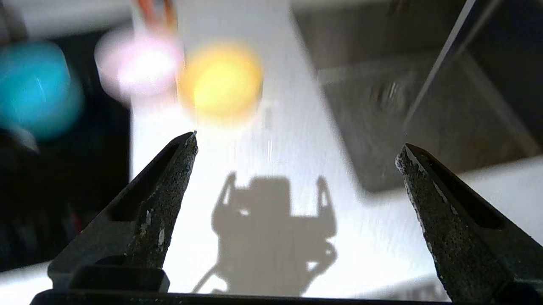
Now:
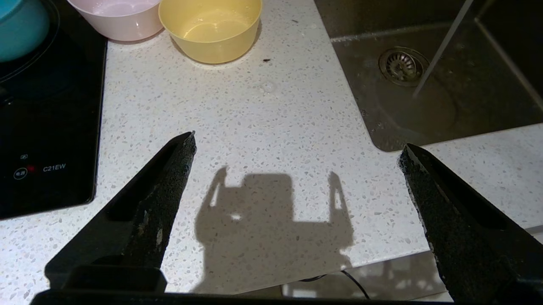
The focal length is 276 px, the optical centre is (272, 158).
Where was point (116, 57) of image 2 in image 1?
[138, 111]
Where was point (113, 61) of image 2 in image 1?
[136, 114]
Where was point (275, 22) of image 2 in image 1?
[274, 74]
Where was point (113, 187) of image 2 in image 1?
hidden
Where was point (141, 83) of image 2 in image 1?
[160, 134]
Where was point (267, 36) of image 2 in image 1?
[268, 88]
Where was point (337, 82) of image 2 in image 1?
[328, 131]
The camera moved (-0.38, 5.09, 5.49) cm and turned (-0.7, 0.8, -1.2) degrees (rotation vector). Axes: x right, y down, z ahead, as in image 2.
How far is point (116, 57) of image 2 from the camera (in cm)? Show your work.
In image 1: (138, 111)
Lens distortion: small
Without the rotation = (138, 111) rotated by (0.7, -0.8, 1.2) degrees = (134, 104)
Disparity in y = 104 − 57 = 47 px
Pixels from centre = 104 − 158 = -54 px
Depth = (focal length × move down − pixels from centre × move ahead) ÷ disparity = (276 × 5.09 − (-54) × 5.49) ÷ 47 = (1404.84 − (-296.46)) ÷ 47 = 1701.3 ÷ 47 = 36.2 cm
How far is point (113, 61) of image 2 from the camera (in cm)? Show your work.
In image 1: (136, 114)
Lens distortion: small
Without the rotation = (136, 114) rotated by (0.7, -0.8, 1.2) degrees = (132, 107)
Disparity in y = 107 − 61 = 46 px
Pixels from centre = 107 − 158 = -51 px
Depth = (focal length × move down − pixels from centre × move ahead) ÷ disparity = (276 × 5.09 − (-51) × 5.49) ÷ 46 = (1404.84 − (-279.99)) ÷ 46 = 1684.83 ÷ 46 = 36.6 cm
